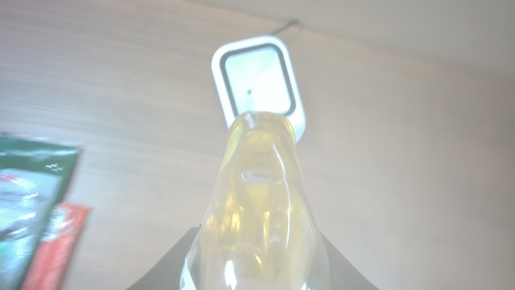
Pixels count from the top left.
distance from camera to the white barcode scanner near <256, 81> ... 289 millimetres
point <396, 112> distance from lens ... 392 millimetres
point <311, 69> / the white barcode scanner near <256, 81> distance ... 140 millimetres
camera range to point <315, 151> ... 357 millimetres
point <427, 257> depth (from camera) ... 337 millimetres
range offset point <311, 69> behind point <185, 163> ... 65 millimetres
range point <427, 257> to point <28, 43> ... 599 millimetres
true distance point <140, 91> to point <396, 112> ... 371 millimetres
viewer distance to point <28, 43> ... 346 millimetres
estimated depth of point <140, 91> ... 346 millimetres
